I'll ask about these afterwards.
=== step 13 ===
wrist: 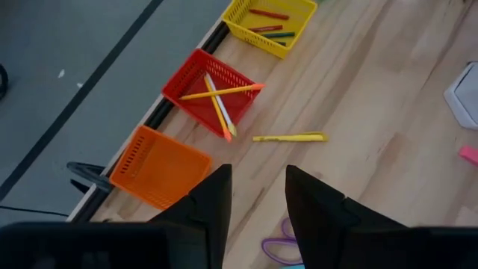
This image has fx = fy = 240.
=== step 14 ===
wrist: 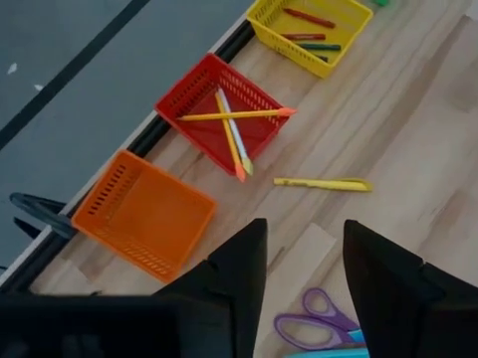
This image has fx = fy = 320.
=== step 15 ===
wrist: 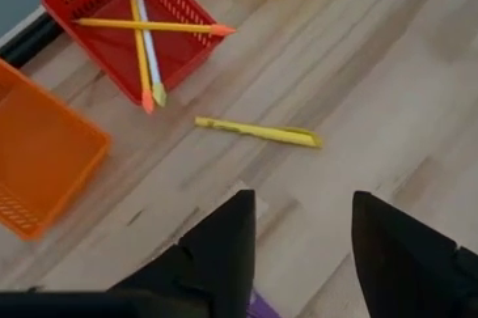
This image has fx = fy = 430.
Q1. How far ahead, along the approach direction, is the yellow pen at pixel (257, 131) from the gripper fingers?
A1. 33.0 cm or so.

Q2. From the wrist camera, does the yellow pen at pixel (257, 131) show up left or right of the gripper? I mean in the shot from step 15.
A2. Hmm, left.

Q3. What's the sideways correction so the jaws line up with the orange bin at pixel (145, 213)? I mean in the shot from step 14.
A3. 20.1 cm to the left, more or less.

